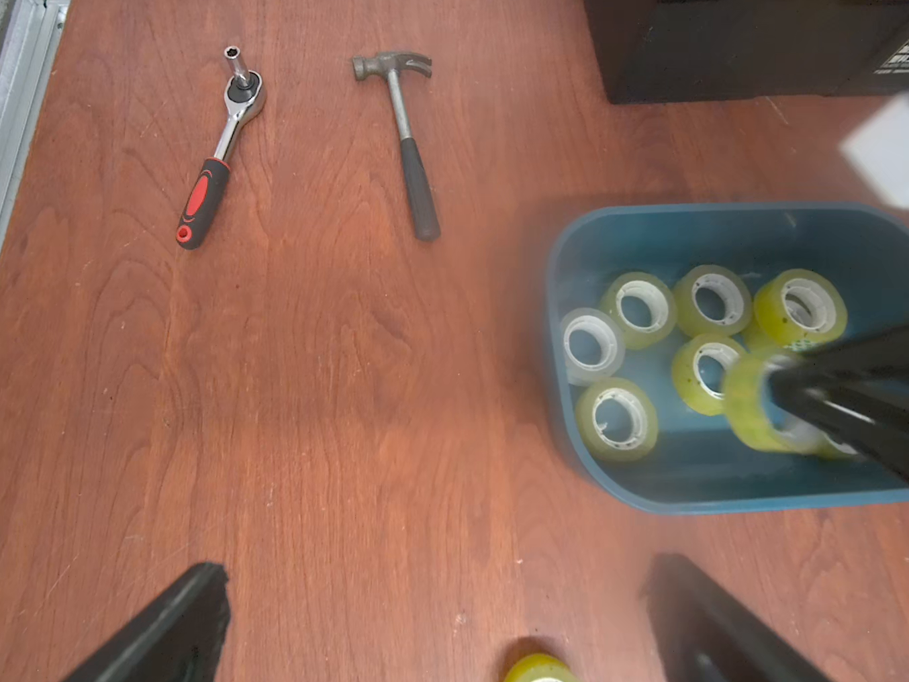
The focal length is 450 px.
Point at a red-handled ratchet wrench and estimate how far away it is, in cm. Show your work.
Pixel: (244, 96)
Edges: (198, 246), (247, 66)
Apparent span = √((247 − 198)² + (246 − 66)²) = 187 px
Actual span ≈ 14.3 cm
Distance = focal length × actual span / apparent span = 450 × 14.3 / 187 = 34.4 cm
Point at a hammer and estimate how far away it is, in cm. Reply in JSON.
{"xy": [387, 63], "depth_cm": 38.0}
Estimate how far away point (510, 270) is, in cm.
33.7
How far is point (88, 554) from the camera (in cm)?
26.8
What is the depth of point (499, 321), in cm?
32.4
